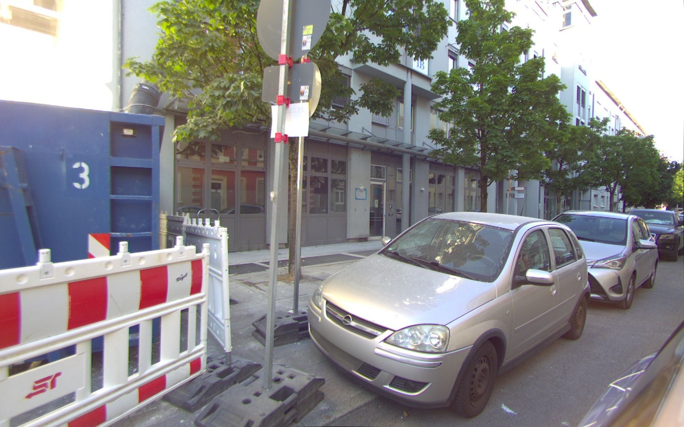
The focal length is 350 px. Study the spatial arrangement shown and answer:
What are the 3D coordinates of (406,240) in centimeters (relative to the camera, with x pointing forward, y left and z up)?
(390, -76, -33)

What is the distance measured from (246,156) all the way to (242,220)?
19.9 feet

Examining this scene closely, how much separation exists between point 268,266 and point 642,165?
27.4 meters

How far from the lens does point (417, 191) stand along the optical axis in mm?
15749

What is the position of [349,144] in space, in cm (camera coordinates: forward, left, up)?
(1274, -42, 226)

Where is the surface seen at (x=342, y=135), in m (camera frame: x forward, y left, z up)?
(11.03, -0.15, 2.22)

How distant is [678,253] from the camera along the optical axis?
13252mm

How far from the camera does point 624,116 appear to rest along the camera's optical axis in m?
48.9

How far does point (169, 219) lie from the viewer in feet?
25.3

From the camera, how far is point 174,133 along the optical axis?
5495 mm

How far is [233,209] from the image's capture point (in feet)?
32.9

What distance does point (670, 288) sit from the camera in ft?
23.3

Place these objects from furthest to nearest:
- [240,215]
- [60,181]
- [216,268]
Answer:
[240,215], [216,268], [60,181]

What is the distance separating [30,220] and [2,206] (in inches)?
7.2

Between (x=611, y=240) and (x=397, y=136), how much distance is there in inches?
384

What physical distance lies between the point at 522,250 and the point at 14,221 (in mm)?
4265

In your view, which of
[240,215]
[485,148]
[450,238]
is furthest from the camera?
[485,148]

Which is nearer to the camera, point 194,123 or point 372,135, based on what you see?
point 194,123

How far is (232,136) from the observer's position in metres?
9.97

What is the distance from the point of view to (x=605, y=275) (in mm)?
5496

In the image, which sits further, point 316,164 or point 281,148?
point 316,164

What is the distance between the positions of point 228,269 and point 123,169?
15.1ft
